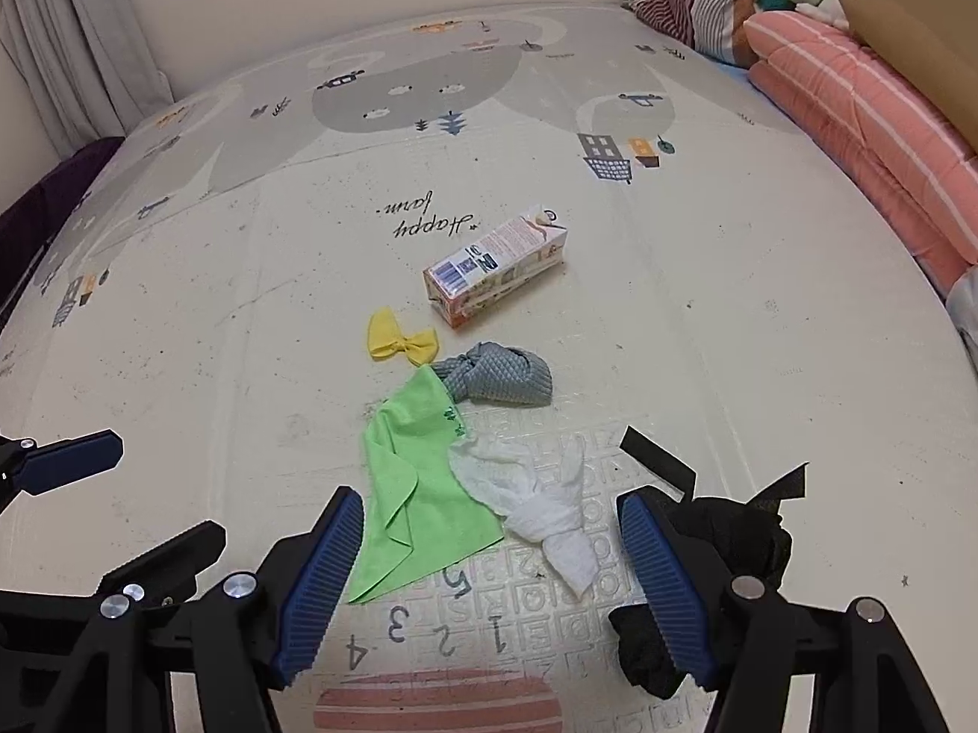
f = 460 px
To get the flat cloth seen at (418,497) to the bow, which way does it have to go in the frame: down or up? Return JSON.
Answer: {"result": "up"}
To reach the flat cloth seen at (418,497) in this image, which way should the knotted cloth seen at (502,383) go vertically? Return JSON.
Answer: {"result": "down"}
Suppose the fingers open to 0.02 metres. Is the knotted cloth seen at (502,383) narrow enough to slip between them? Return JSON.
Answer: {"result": false}
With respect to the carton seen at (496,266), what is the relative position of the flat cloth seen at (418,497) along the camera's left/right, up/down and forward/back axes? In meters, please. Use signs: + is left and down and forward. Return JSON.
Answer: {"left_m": 0.053, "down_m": 0.165, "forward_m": -0.038}
